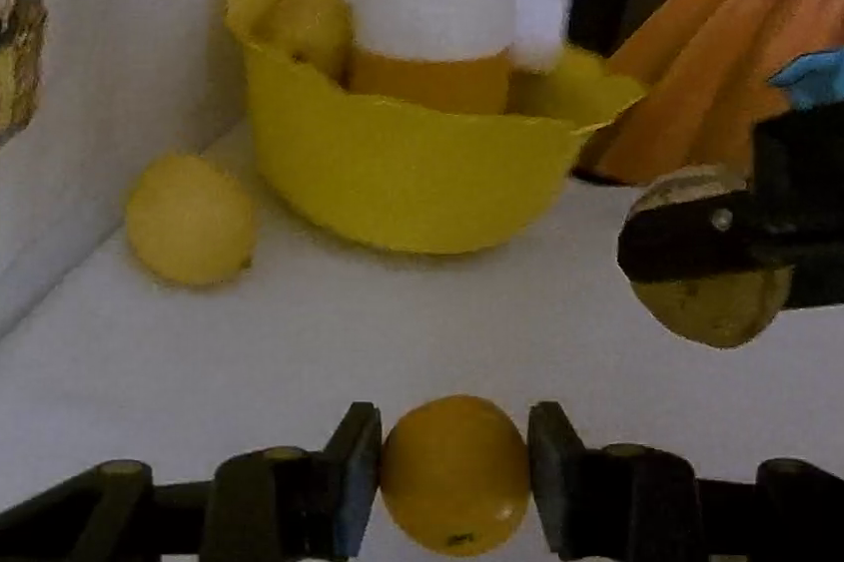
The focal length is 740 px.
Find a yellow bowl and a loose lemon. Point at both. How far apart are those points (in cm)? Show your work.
Yellow bowl: at (418, 175), depth ~ 32.5 cm
Loose lemon: at (190, 222), depth ~ 29.8 cm
Difference in the image plane ~ 9.7 cm
Depth difference = 32.5 - 29.8 = 2.7 cm
Distance = sqrt(difference in the image plane**2 + depth difference**2) = sqrt(9.7**2 + 2.7**2) = 10.1 cm
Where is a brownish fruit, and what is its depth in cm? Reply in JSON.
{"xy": [722, 304], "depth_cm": 14.1}
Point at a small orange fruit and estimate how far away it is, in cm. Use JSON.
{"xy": [457, 474], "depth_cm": 14.9}
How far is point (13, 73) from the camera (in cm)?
21.4
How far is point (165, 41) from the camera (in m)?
0.327
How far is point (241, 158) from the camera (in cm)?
42.2
